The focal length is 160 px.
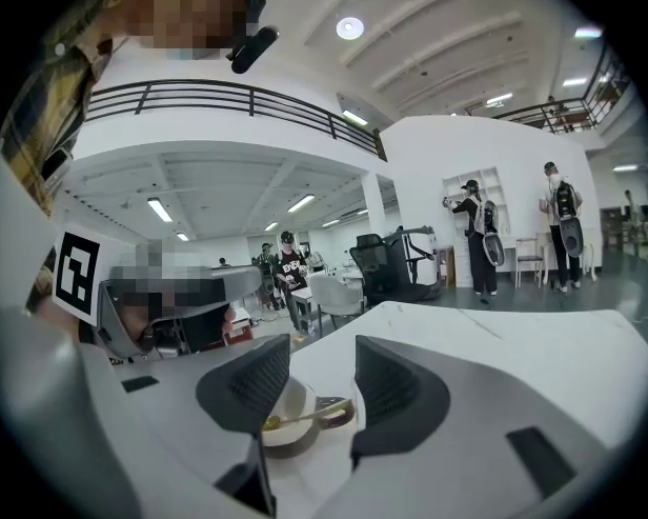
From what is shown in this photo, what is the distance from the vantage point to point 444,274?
2.231 m

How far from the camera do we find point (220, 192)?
105.37 inches

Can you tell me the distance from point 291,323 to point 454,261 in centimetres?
295.3

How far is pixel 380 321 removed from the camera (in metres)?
0.415

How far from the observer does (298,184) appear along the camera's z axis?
10.510ft

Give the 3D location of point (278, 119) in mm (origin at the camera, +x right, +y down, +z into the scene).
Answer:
(-684, -2097, 1864)

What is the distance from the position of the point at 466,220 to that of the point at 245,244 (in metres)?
6.156

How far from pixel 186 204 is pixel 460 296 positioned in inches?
203.89

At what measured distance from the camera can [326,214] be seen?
5.151 m

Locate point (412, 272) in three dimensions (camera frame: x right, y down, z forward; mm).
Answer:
(913, 132, 1507)

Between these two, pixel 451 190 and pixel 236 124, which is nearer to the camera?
pixel 236 124

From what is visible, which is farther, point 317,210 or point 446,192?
point 317,210

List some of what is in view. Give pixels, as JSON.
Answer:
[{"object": "spoon", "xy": [325, 411]}, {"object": "shelf", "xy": [505, 213]}, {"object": "cup", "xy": [287, 423]}, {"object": "balcony railing", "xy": [220, 92]}]

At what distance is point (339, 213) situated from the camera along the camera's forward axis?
5.153 meters

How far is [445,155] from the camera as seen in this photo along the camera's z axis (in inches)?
85.48

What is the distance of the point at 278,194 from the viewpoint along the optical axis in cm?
343.1

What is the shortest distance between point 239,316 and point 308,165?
2607mm
